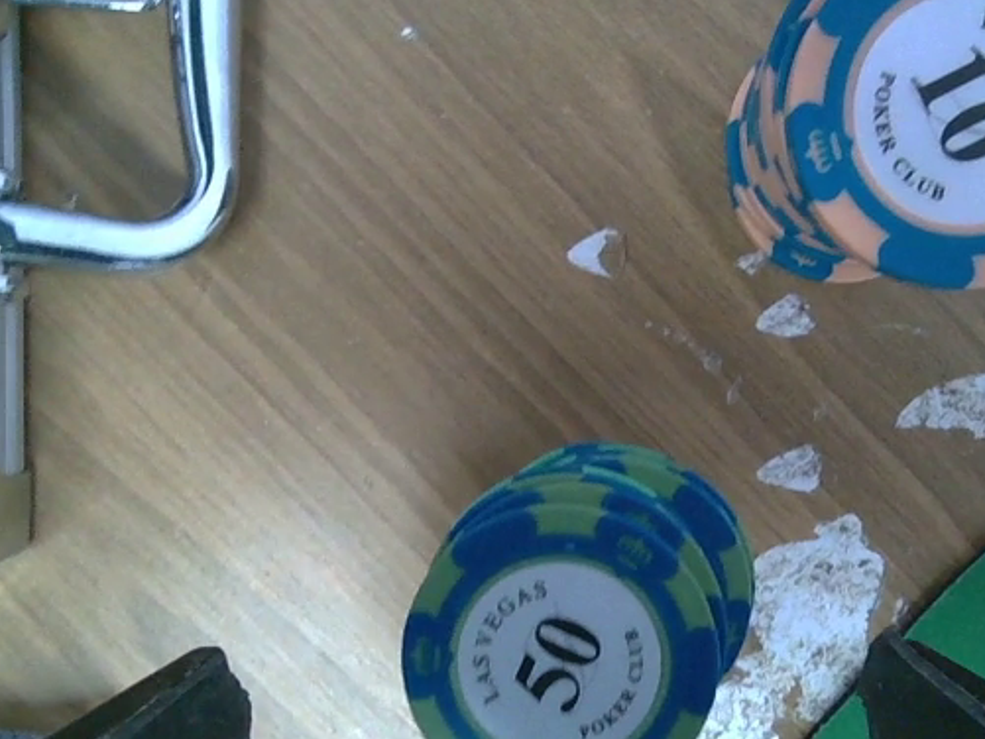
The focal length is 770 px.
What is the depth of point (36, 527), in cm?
14.1
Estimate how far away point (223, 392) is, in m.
0.14
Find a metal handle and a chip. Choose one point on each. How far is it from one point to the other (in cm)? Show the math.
Metal handle: at (2, 232), depth ≈ 11.1 cm
Chip: at (561, 651), depth ≈ 9.6 cm
Gap across the image ≈ 9.9 cm
Depth gap = 11.1 − 9.6 = 1.5 cm
Distance = √(gap across the image² + depth gap²) = √(9.9² + 1.5²) = 10.0 cm
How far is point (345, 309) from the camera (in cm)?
13.7
